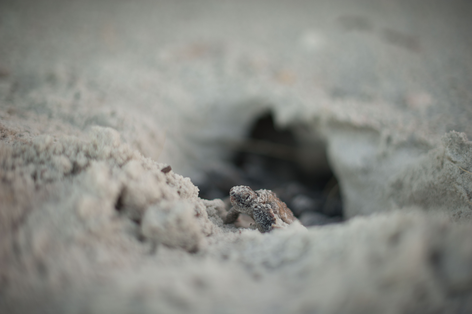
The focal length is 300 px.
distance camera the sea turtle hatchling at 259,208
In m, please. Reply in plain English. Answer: From the lens, the sea turtle hatchling at 259,208 is about 0.195 m away.
